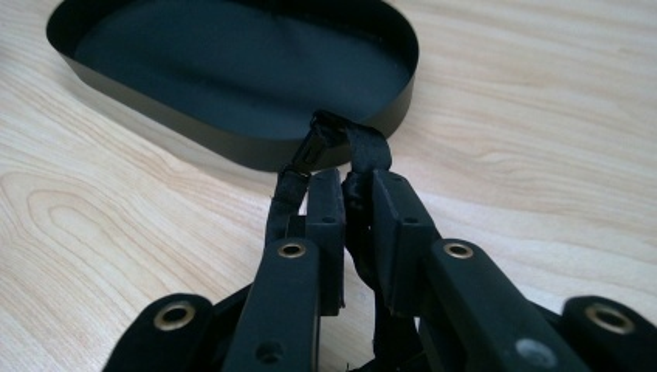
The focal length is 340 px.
- black strap position in the image: x=363, y=152
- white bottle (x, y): Not in the image.
- sensor-to-pixel x=185, y=20 distance: 296mm.
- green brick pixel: Green brick not visible.
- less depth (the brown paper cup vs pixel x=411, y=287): Not in the image.
- pixel x=338, y=347 ↔ pixel x=589, y=93 distance: 222mm.
